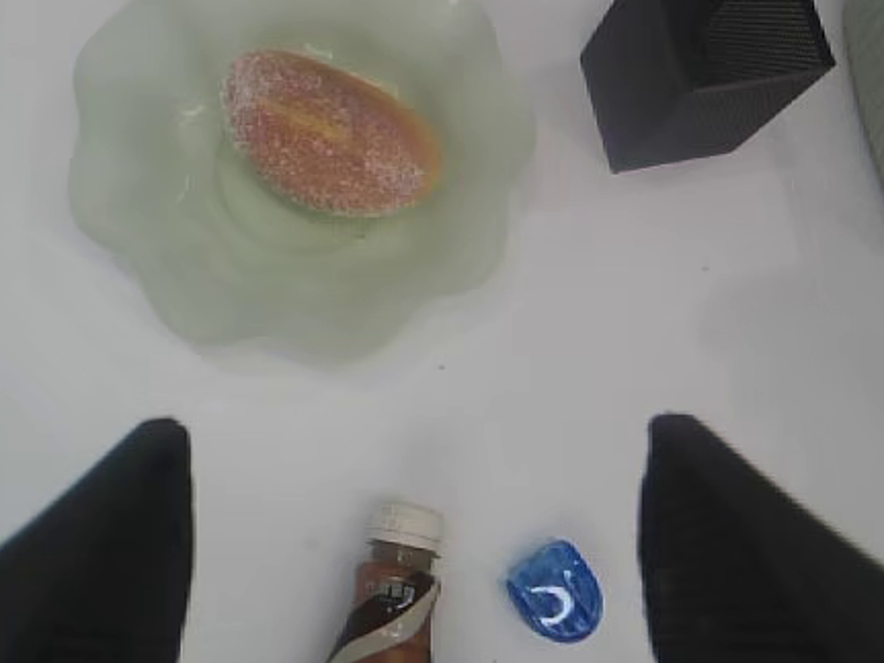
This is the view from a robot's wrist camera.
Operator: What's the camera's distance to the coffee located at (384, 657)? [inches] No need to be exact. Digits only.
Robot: 16
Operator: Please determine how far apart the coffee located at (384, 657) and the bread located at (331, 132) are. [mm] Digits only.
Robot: 227
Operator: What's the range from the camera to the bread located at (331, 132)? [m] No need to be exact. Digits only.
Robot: 0.47
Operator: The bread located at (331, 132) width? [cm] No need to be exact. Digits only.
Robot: 7
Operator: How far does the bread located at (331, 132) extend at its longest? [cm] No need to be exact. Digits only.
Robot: 11
